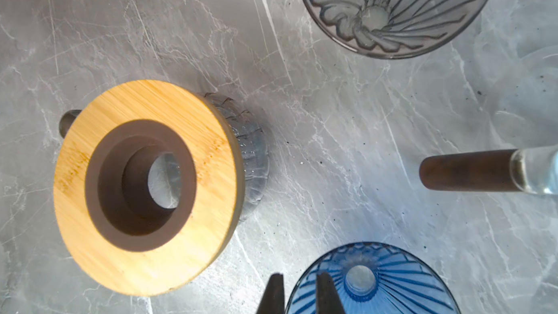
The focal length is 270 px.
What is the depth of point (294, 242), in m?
0.23
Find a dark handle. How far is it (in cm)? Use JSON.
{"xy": [476, 171], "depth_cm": 14.9}
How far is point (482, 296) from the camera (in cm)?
20.8
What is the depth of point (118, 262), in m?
0.13
